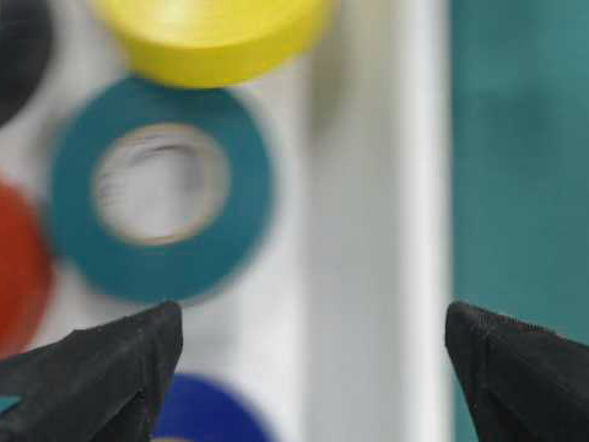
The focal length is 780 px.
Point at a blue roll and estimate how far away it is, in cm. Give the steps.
Location: (177, 269)
Endpoints: (52, 178), (271, 207)
Size in pixels = √((271 − 52)² + (207 − 178)²) = 221 px
Actual size ≈ 6.9 cm
Depth = focal length × actual size / size in pixels = 780 × 6.9 / 221 = 24.4 cm
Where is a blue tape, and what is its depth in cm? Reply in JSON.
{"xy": [199, 414], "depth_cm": 23.0}
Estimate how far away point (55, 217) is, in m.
0.241
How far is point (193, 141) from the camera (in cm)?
24.0
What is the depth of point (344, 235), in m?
0.249
